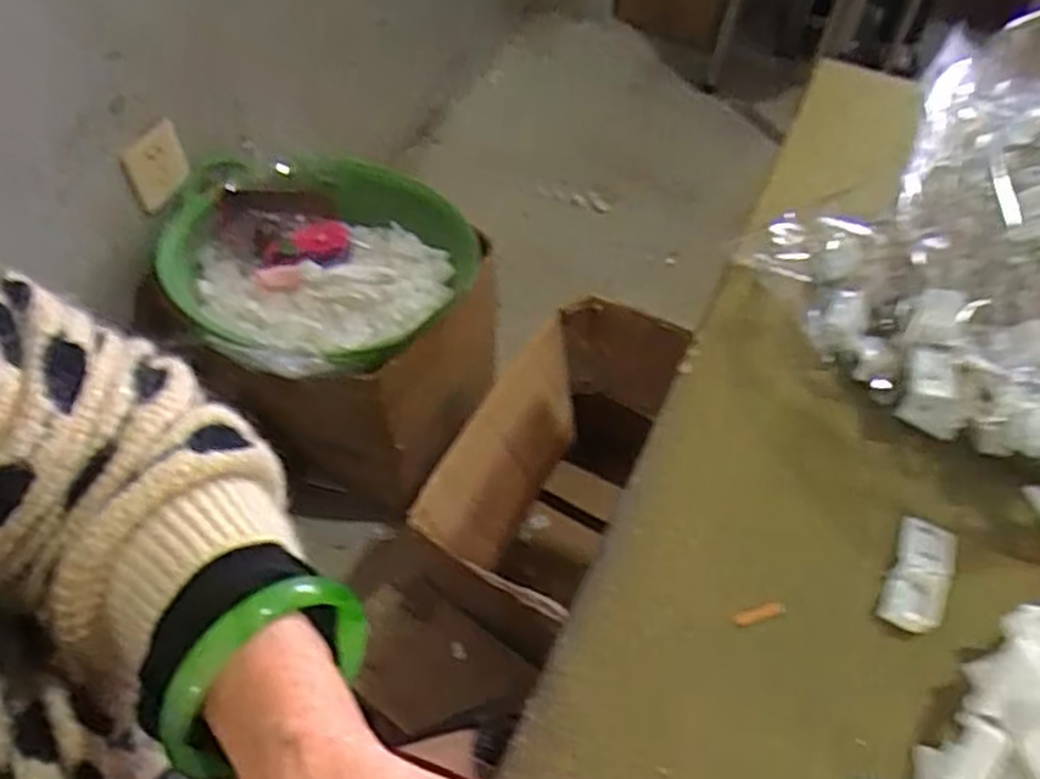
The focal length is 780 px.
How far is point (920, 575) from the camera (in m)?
0.339
